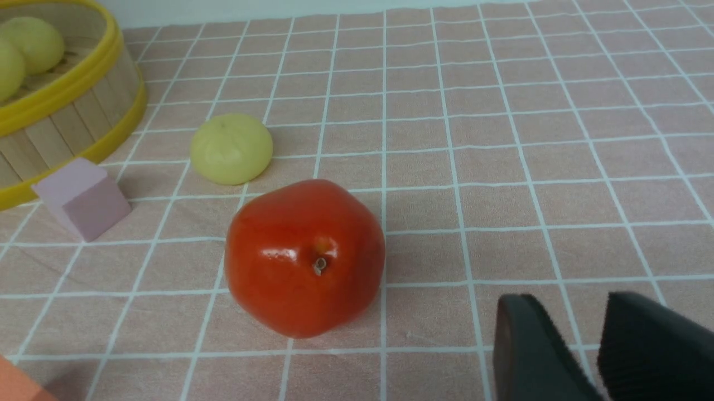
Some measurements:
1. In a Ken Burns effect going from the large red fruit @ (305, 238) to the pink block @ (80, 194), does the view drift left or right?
left
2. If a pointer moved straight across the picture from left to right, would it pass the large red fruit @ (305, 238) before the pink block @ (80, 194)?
no
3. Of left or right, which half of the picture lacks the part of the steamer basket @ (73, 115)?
right
